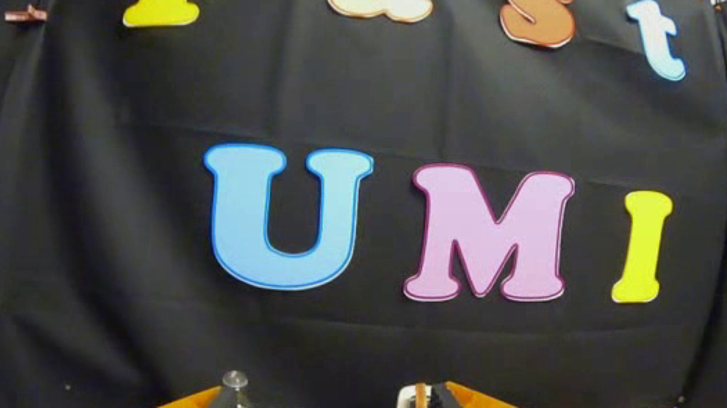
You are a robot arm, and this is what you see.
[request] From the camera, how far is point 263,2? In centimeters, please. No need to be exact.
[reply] 85 cm
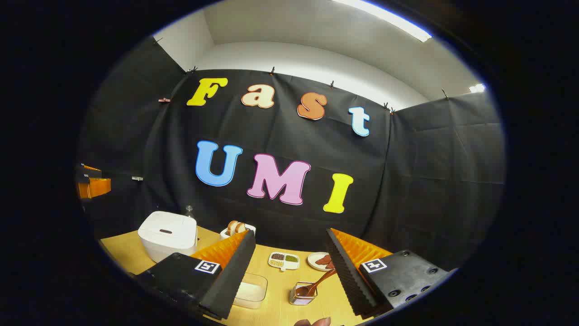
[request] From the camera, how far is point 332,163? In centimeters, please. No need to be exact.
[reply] 96 cm
